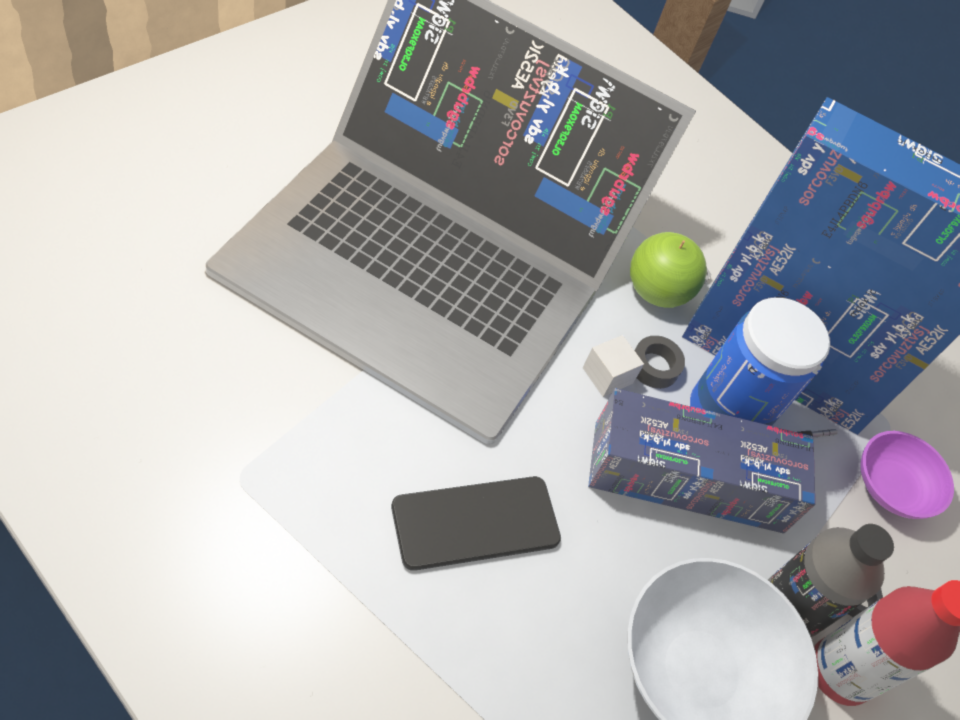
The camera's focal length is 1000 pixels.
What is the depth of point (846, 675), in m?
0.81
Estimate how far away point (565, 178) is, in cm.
100.9
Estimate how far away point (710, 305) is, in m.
0.98
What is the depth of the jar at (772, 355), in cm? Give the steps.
True span ≈ 11.8 cm
Edge pixels: (731, 415), (805, 307)
Span in the image = √((805 − 731)² + (415 − 307)²) = 131 px
Depth = focal length × true span / span in the image = 1000 × 11.8 / 131 = 90.1 cm
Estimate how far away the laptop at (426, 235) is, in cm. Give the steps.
True span ≈ 37.5 cm
Edge pixels: (350, 361), (549, 33)
Span in the image = √((549 − 350)² + (361 − 33)²) = 384 px
Depth = focal length × true span / span in the image = 1000 × 37.5 / 384 = 97.7 cm
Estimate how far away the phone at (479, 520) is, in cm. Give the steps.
True span ≈ 14.2 cm
Edge pixels: (396, 534), (553, 509)
Span in the image = √((553 − 396)² + (534 − 509)²) = 159 px
Depth = focal length × true span / span in the image = 1000 × 14.2 / 159 = 89.3 cm
